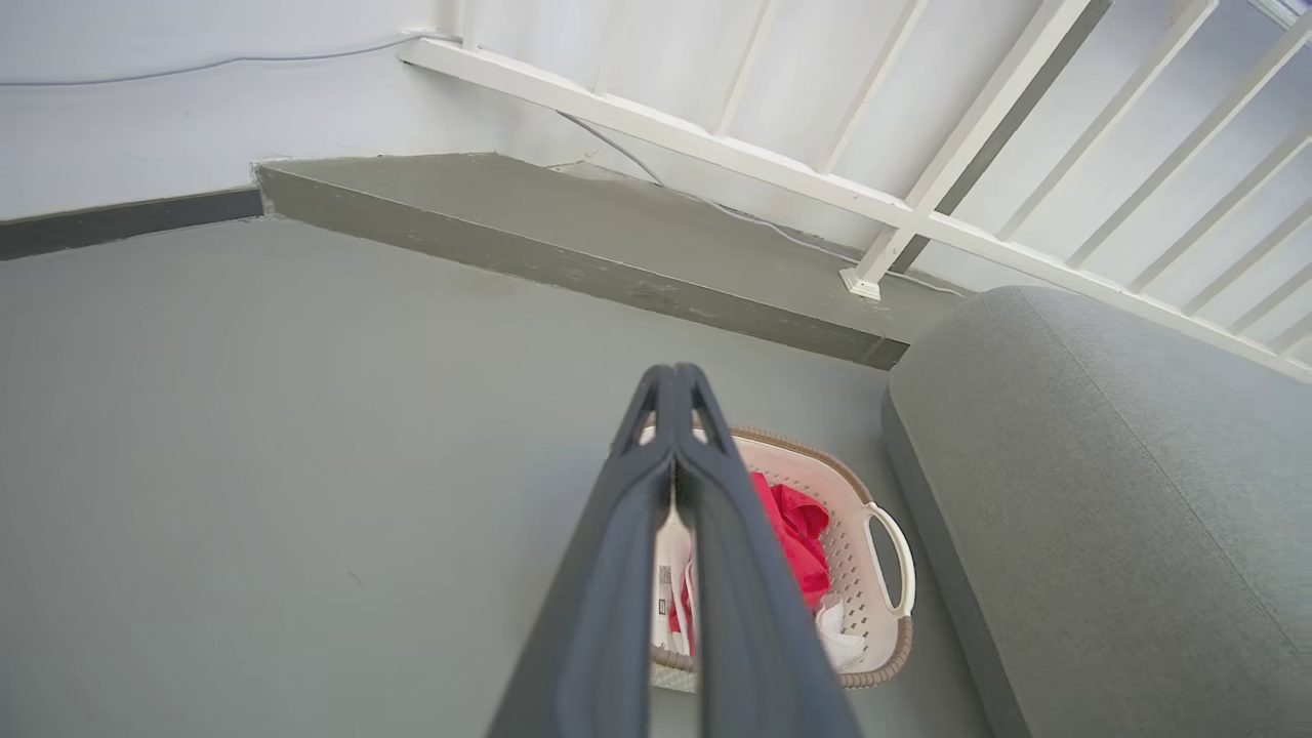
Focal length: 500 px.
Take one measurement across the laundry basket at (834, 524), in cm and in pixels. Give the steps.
Actual span ≈ 21.5 cm
Edges: (799, 444), (898, 670)
Apparent span = √((898 − 799)² + (670 − 444)²) = 247 px
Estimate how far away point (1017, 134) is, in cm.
96.1
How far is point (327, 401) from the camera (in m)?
0.539
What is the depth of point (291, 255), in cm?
66.0
